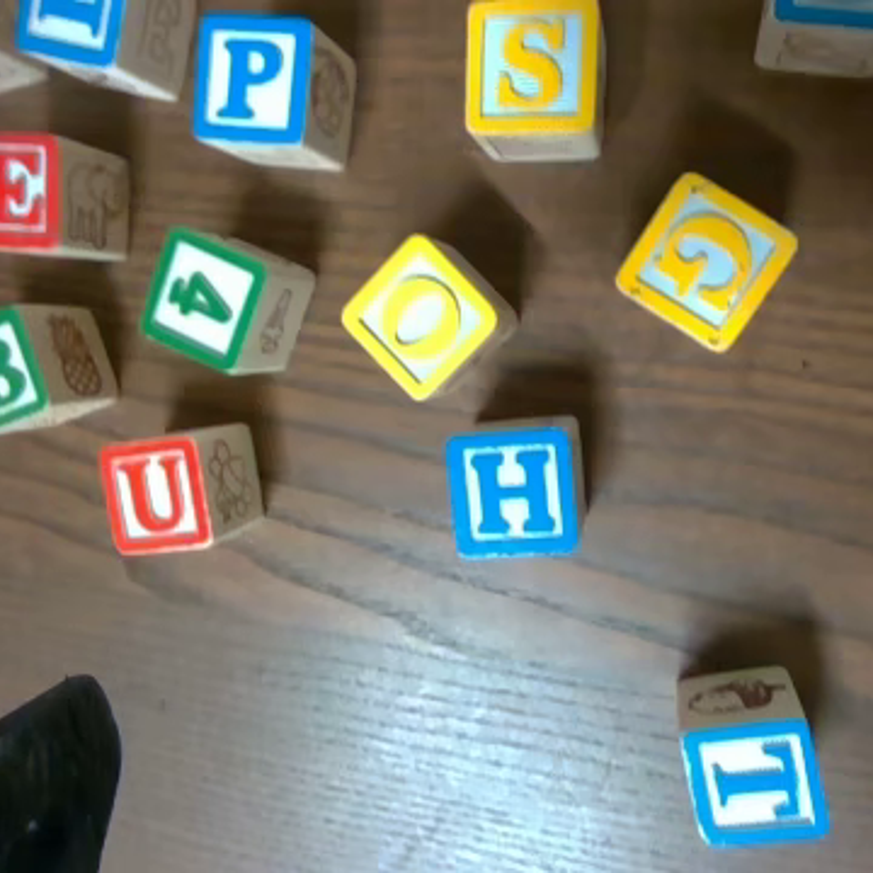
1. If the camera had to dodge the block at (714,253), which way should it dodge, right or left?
left
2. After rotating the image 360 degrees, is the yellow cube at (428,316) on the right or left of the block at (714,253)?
left
